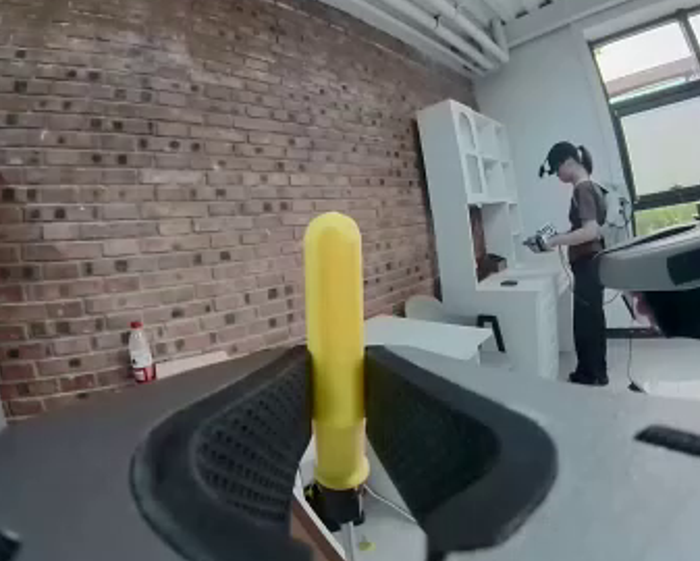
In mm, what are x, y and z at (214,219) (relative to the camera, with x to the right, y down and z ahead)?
(-511, -216, 1101)

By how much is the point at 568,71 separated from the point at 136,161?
3.260m

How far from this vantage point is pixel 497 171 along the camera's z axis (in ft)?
7.152

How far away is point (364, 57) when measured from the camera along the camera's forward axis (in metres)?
1.602

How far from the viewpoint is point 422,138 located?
185.9 cm

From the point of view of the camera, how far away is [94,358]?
856 mm

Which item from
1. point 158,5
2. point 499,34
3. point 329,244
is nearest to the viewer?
point 329,244

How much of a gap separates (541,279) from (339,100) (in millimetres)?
1602

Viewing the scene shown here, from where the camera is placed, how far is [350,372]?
0.354ft

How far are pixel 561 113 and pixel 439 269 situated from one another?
1872 mm

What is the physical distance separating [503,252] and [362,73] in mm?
1722

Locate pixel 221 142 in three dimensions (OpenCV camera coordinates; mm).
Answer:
(-513, -528, 1081)

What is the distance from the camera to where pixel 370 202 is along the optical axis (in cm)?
167.1

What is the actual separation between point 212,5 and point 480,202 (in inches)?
74.35

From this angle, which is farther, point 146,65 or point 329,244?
point 146,65

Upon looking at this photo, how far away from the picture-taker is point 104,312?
871 mm

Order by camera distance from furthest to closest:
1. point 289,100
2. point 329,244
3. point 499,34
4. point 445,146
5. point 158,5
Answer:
1. point 499,34
2. point 445,146
3. point 289,100
4. point 158,5
5. point 329,244

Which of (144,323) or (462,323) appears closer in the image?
(144,323)

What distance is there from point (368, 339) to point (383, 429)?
4.205ft

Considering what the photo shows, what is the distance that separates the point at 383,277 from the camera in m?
1.754

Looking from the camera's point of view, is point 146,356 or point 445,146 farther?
point 445,146

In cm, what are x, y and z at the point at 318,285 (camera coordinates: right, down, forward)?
(-1.0, 0.2, 10.0)

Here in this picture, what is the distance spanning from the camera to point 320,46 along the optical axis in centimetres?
137.4
